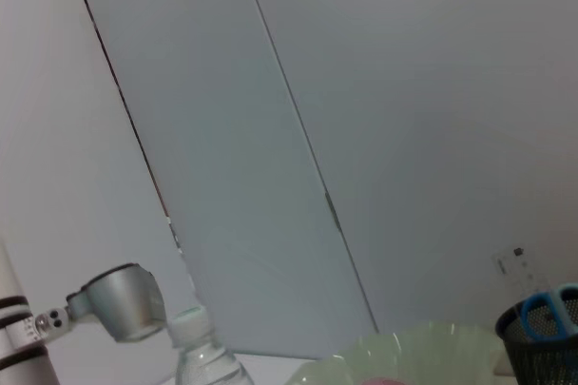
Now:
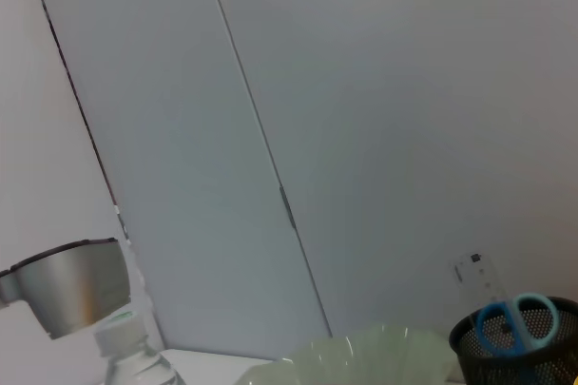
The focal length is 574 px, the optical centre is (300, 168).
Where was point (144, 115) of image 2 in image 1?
[192, 128]
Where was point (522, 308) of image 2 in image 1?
[564, 298]
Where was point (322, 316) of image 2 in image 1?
[369, 314]
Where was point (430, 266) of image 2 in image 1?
[473, 263]
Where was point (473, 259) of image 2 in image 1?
[516, 252]
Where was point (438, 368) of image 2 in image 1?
[485, 360]
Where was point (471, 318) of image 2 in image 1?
[515, 309]
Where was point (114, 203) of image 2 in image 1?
[166, 215]
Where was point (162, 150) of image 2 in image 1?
[210, 161]
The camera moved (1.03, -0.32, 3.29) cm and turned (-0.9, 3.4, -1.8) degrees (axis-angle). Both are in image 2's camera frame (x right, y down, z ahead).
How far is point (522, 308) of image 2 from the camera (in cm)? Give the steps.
Same point in image 1: (564, 298)
Lens distortion: small
Without the rotation = (564, 298) rotated by (0.9, -3.4, 1.8) degrees = (519, 293)
Shift in y = 293 - 308 = -15 px
Pixels from centre = 293 - 168 = 125 px
Depth = (focal length × move down - pixels from centre × move ahead) / shift = (574 × (-0.32) - 125 × 3.29) / (-15) = (-183.68 - 411.25) / (-15) = -594.93 / (-15) = 39.7 cm
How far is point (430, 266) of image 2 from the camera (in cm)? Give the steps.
Same point in image 1: (473, 263)
Lens distortion: small
Without the rotation = (473, 263) rotated by (0.9, -3.4, 1.8) degrees = (433, 257)
Shift in y = 257 - 266 = -9 px, too small to triangulate
Depth ≈ 51.0 cm
